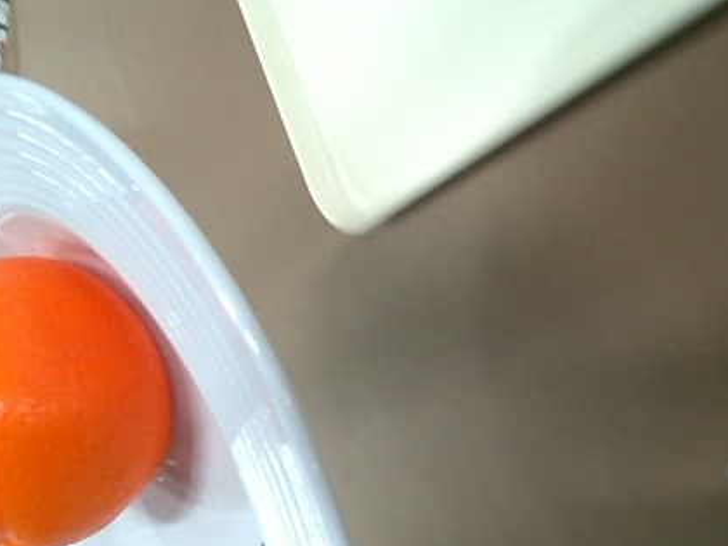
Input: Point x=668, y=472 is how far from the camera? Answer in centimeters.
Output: 23.6 centimeters
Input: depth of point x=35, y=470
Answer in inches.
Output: 5.3 inches
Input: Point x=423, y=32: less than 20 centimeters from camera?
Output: no
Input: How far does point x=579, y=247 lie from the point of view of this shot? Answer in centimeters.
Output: 24.8 centimeters
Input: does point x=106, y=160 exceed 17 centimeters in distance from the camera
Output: no
